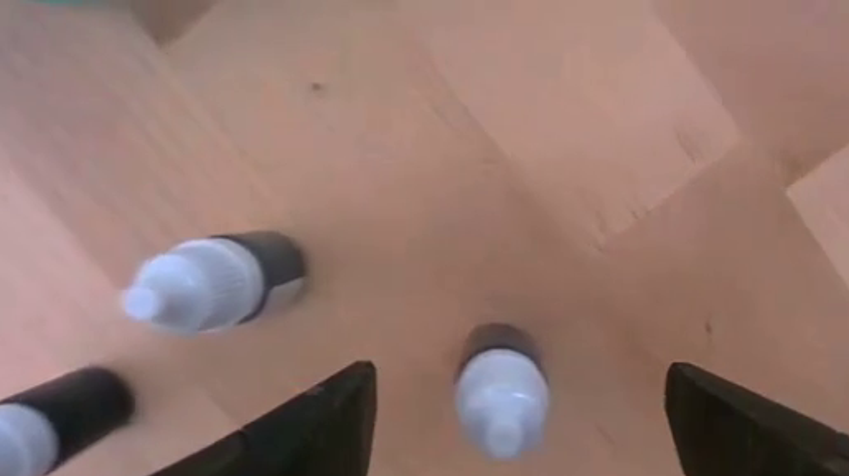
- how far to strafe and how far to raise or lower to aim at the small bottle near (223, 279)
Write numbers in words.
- left by six centimetres, then up by three centimetres
